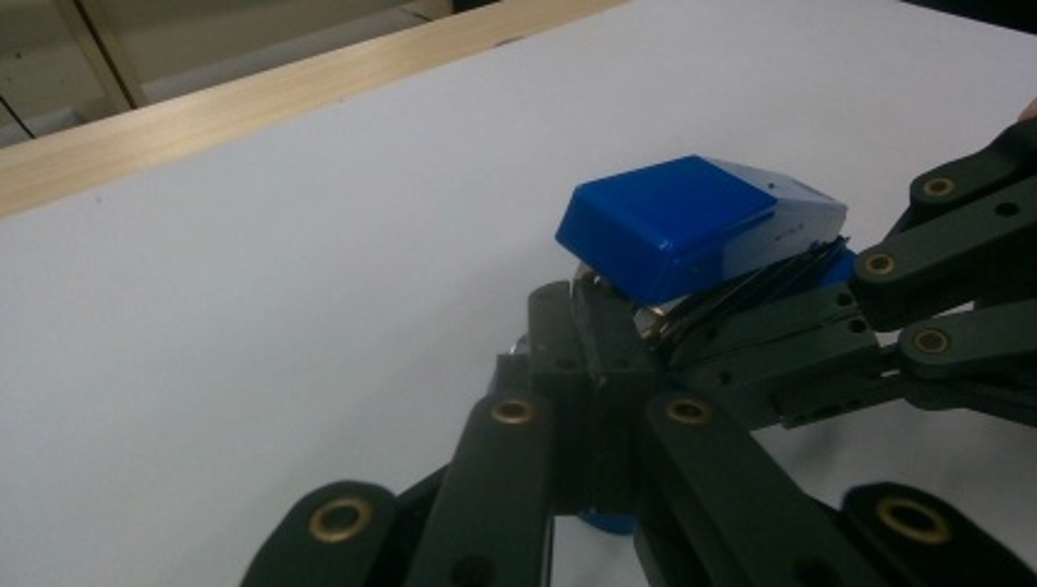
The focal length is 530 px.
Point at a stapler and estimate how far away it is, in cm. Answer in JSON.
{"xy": [686, 226], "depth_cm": 8.1}
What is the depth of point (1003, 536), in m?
0.129
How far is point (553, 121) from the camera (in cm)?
25.6
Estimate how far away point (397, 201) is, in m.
0.208
